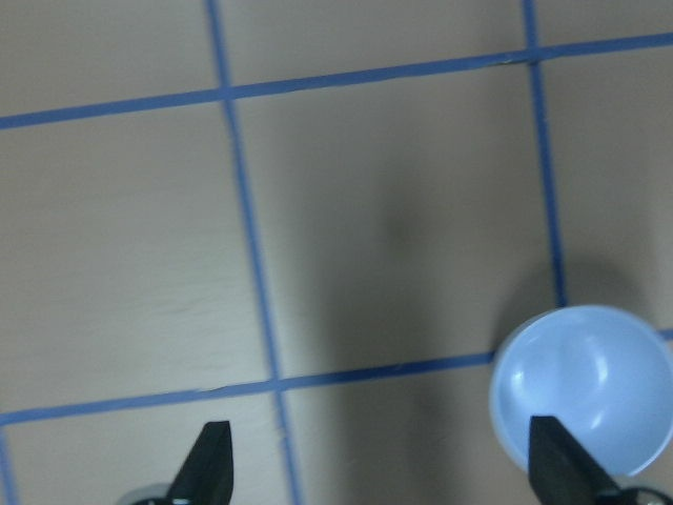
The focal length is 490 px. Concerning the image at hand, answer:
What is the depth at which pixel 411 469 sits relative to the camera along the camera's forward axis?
1.399 feet

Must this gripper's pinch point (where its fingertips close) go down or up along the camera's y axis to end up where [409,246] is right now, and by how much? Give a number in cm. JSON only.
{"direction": "up", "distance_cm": 6.4}

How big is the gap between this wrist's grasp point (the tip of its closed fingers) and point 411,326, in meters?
0.260

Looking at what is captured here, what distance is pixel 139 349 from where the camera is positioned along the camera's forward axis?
16.44 inches

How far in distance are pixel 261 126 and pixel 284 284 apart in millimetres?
132

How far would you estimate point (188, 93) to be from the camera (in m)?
0.399

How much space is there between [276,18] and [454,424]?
0.372 meters

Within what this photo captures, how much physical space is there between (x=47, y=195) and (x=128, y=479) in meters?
0.255

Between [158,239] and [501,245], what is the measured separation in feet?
0.944

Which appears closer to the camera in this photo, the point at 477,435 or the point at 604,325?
the point at 604,325

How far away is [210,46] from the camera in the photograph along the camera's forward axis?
1.299ft

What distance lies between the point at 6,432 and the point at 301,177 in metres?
0.340

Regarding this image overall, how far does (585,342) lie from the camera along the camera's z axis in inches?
15.80

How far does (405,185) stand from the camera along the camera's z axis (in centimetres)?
40.5

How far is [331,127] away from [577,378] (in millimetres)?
291

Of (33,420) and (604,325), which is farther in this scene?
(33,420)

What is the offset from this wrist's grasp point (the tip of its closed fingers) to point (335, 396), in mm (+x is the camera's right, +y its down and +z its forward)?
(-15, 65, 260)

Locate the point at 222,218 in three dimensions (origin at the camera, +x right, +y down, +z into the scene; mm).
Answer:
(-98, -30, 408)

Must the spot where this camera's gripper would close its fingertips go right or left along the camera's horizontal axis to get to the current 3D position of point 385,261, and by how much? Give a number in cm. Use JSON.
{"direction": "right", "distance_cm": 2.6}

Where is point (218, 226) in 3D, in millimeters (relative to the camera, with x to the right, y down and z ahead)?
(-101, -23, 409)

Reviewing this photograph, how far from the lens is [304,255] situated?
410 mm

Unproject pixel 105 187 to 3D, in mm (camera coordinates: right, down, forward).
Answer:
(-194, -56, 406)

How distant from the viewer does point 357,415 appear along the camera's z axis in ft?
1.384

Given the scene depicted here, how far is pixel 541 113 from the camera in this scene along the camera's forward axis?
400 millimetres
